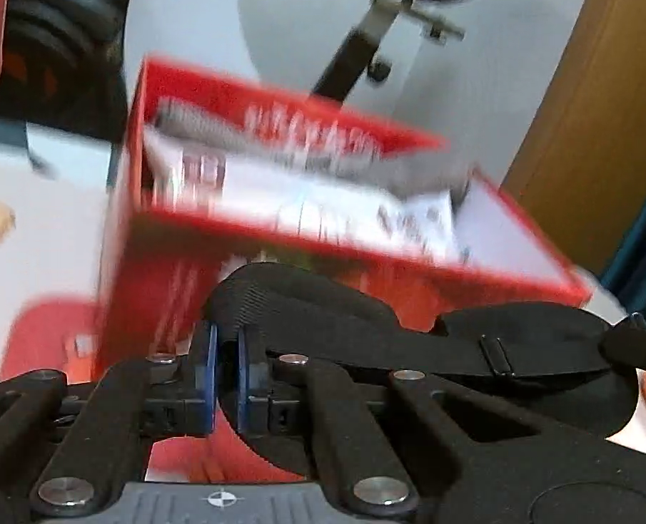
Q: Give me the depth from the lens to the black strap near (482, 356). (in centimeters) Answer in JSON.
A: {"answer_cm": 20.2}
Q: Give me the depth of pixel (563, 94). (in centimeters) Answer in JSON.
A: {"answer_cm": 77.3}
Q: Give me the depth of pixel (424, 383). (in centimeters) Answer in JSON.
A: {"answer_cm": 9.9}
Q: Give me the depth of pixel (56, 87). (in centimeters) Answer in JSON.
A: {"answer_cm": 85.1}
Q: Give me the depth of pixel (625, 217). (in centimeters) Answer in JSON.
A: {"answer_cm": 93.4}
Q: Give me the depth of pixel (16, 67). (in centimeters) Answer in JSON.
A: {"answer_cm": 81.1}
